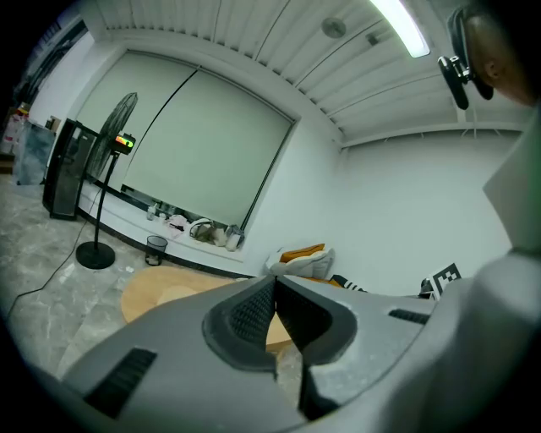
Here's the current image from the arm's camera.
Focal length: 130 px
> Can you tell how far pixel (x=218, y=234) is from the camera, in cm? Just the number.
141.0
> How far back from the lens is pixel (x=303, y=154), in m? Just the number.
1.736
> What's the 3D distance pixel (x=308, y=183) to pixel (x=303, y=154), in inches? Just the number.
17.4
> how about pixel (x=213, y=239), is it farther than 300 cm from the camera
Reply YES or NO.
NO
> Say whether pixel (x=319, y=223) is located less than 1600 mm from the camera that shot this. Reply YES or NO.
NO
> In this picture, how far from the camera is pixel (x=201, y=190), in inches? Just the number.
57.5
